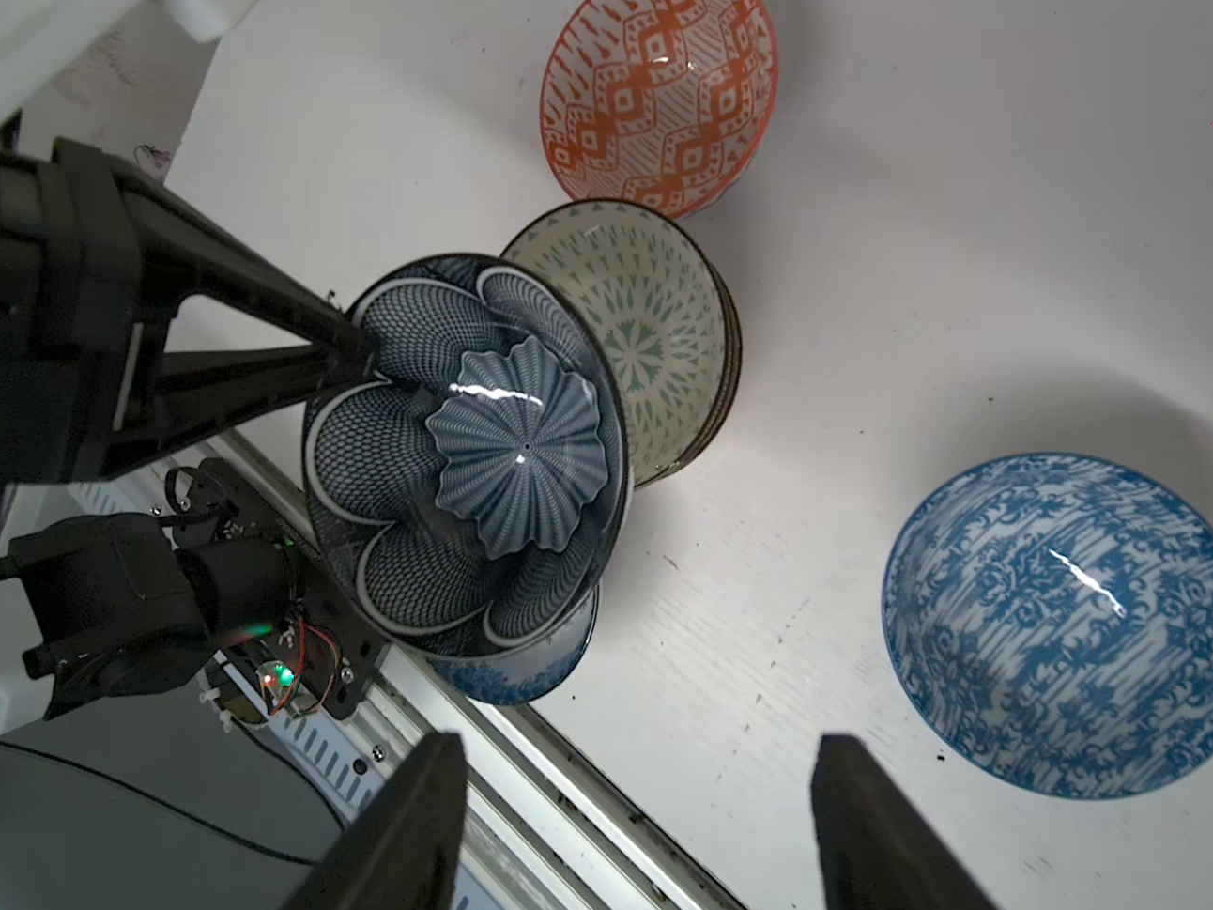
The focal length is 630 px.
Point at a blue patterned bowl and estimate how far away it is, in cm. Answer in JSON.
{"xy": [1067, 606], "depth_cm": 26.8}
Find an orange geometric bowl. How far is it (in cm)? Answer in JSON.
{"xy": [661, 69], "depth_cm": 33.6}
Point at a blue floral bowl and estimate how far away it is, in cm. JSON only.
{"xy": [467, 456], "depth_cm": 23.5}
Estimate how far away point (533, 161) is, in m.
0.380
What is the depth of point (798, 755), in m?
0.315
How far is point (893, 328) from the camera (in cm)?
30.5
